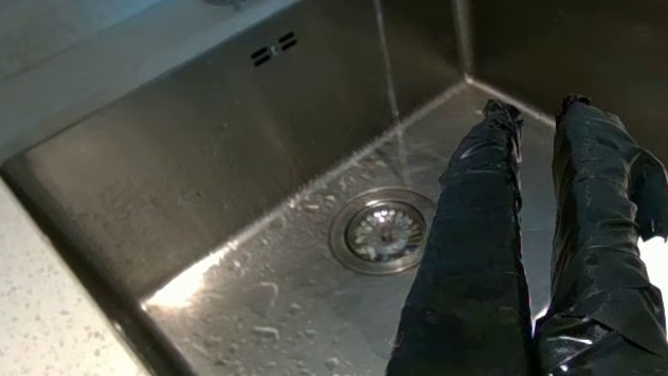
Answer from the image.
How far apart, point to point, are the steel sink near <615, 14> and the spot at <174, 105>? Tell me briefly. Close to 0.401 m.
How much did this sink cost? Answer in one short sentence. I can't tell the sink's price from the photo.
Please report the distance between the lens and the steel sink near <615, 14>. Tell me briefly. Estimated at 0.605 m.
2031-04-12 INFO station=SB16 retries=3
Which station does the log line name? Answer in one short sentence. The log line names station SB16.
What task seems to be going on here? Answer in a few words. Unclear, perhaps something at the sink
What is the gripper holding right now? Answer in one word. Nothing
